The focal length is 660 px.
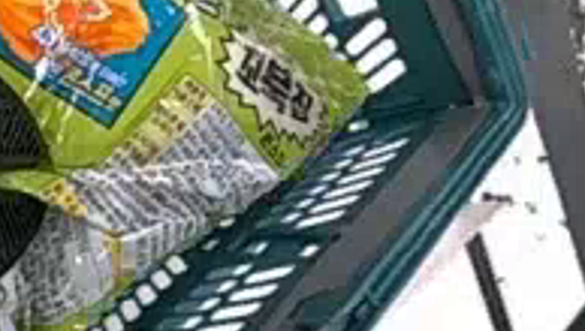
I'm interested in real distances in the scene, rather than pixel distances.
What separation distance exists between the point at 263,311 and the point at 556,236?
6.460ft

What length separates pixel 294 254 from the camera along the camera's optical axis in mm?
249

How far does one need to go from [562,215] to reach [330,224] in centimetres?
195.9

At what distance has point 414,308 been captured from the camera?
0.442m

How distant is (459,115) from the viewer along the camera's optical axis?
0.891 ft

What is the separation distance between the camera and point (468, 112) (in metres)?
0.268

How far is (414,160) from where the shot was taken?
0.261m

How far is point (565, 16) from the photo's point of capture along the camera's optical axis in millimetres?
2111

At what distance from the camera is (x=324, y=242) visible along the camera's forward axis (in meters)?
0.244

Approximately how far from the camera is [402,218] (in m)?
0.229

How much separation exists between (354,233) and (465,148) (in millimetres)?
52

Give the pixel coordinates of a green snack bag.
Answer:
(209, 46)

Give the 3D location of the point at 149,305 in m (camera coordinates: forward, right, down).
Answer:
(0.281, -0.063, 0.061)

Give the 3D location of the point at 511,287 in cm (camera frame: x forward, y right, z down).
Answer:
(185.0, 60.1, 34.0)

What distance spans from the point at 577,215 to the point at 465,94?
6.608 ft
